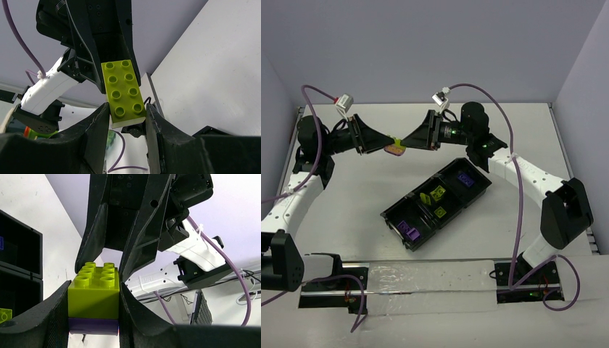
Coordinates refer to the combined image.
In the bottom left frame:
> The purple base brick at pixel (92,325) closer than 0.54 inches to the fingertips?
no
